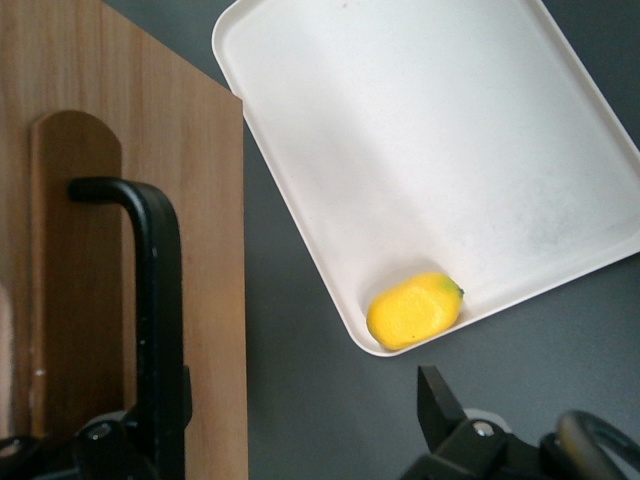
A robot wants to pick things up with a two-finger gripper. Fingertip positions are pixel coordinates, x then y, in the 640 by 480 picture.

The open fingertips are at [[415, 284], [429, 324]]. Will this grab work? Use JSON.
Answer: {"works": false, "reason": "too_narrow"}

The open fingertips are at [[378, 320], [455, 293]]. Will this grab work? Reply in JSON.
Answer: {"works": false, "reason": "too_narrow"}

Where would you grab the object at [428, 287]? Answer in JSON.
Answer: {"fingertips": [[396, 270], [434, 344]]}

